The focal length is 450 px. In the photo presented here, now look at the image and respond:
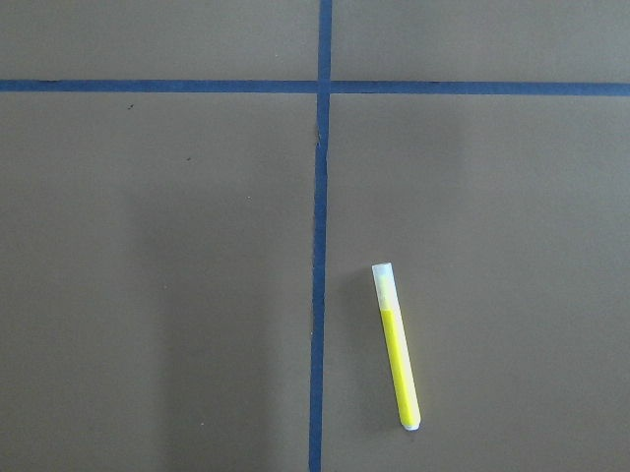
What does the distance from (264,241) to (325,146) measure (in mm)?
92

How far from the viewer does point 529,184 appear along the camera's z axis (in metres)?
0.363

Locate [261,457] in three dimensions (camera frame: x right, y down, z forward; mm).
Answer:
(-45, 182, 370)

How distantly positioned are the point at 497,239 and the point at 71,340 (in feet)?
1.174

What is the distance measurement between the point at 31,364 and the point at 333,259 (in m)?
0.267

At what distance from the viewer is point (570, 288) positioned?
1.185ft

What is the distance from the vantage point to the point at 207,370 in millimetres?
372

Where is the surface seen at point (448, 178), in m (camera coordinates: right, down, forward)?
(0.106, -0.045, 0.365)

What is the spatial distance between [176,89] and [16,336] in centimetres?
24.6

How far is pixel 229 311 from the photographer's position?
1.220 feet

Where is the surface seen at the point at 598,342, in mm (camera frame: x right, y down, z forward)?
(224, 86, 360)

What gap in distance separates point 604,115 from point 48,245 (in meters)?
0.464

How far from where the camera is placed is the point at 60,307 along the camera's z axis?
0.377 m

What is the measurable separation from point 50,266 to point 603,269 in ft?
1.473

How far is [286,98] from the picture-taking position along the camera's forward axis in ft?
1.215

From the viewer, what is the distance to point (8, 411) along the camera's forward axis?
37.9 cm

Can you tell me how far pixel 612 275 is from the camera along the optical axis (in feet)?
1.180

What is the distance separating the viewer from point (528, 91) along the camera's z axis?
0.363 metres
